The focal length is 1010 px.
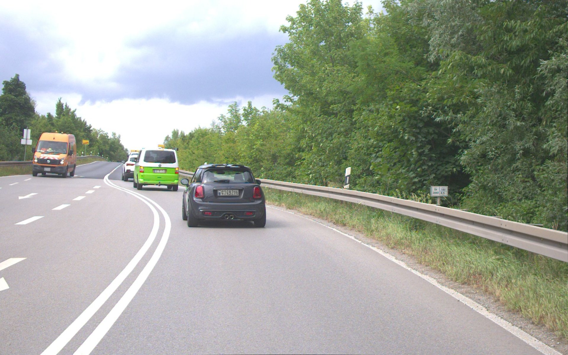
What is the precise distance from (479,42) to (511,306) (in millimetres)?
14164

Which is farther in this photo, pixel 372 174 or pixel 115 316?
pixel 372 174

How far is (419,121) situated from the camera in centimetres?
2658

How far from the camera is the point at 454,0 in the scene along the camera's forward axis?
2057 centimetres

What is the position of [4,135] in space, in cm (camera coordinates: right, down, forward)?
(-1768, -245, 6449)

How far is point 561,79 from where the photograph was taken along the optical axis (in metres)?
19.1

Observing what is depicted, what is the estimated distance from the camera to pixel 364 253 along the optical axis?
639 inches

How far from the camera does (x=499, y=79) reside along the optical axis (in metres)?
23.0

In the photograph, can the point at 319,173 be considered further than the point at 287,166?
No

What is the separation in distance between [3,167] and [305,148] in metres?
21.6

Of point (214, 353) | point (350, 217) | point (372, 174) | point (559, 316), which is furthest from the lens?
point (372, 174)

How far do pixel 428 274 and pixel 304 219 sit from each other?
1199 cm

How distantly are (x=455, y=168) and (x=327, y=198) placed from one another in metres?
5.88

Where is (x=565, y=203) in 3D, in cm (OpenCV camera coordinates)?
(477, 50, 1706)

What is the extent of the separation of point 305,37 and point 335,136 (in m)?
7.63

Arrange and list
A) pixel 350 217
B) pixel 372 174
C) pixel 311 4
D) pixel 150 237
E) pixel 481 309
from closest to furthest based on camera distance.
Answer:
1. pixel 481 309
2. pixel 150 237
3. pixel 350 217
4. pixel 372 174
5. pixel 311 4

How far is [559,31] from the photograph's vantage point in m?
20.3

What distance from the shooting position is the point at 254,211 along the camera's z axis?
2172 cm

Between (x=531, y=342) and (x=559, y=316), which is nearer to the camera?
(x=531, y=342)

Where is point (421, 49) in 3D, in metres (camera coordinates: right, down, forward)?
(4.22, -3.74, 30.70)

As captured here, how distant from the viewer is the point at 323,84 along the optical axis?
35.9 meters

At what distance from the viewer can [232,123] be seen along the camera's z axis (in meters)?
62.6

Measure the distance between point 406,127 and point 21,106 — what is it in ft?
178
